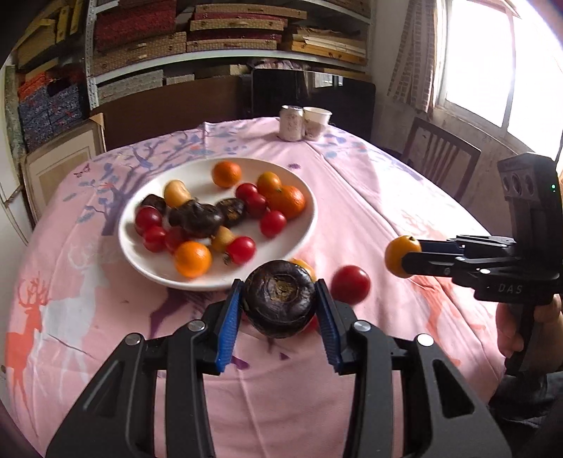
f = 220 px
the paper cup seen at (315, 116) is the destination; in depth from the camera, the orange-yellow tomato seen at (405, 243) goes farther
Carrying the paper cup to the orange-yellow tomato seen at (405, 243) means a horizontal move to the right in the frame.
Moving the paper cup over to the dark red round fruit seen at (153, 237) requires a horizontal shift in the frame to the left.
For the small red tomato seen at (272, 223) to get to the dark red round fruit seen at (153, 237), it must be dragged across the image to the left.
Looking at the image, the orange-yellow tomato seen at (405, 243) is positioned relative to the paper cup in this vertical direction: down.
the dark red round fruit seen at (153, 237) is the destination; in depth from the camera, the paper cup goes closer
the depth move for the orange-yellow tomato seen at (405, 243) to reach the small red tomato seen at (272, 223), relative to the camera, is farther
